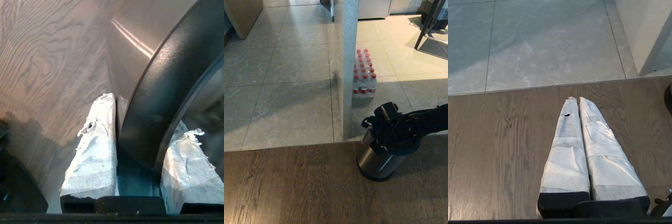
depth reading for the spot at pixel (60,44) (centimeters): 45.8
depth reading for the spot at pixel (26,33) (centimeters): 45.1
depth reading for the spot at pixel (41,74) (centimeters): 48.6
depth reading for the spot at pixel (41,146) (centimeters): 56.9
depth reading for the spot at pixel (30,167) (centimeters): 60.1
